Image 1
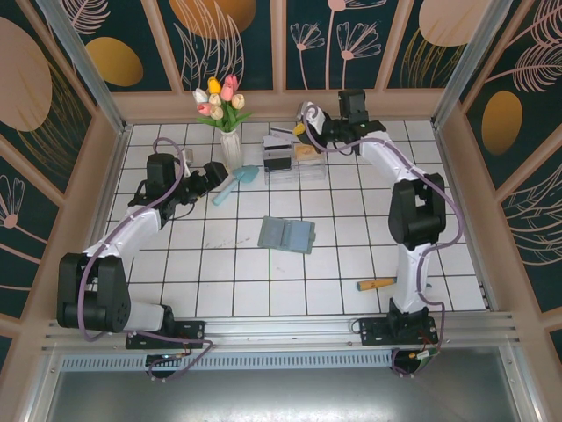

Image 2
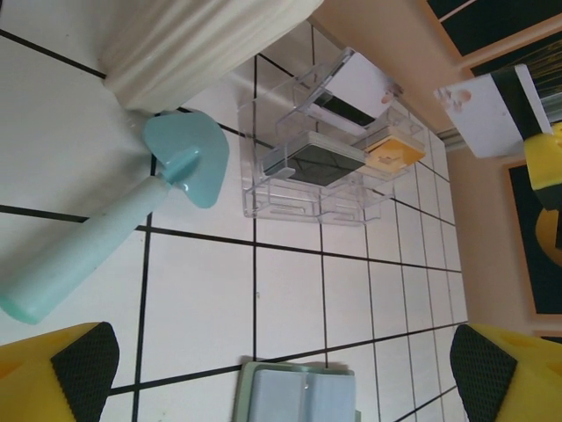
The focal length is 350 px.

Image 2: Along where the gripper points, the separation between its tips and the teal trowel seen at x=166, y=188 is 0.136 m.
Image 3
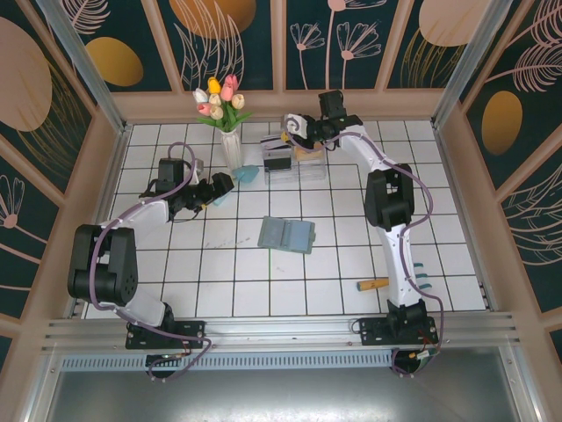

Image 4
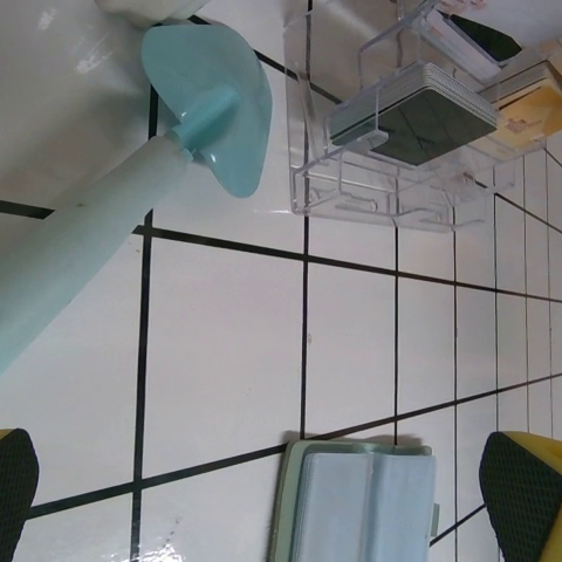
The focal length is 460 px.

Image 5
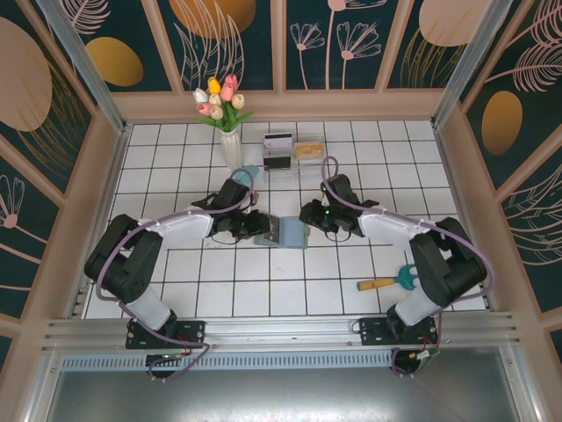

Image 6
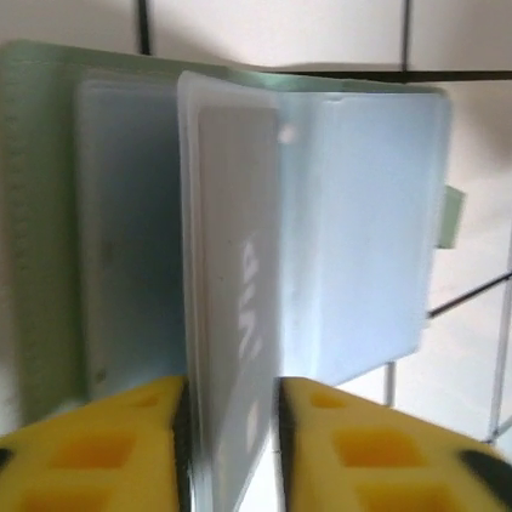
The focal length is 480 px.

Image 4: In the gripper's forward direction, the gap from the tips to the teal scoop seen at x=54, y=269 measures 0.053 m.
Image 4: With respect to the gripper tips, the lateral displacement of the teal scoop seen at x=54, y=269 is 0.059 m left.
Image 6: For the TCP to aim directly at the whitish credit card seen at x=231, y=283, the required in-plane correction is 0.001 m left and 0.019 m up.
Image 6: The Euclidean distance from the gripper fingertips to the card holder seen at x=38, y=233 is 0.053 m.
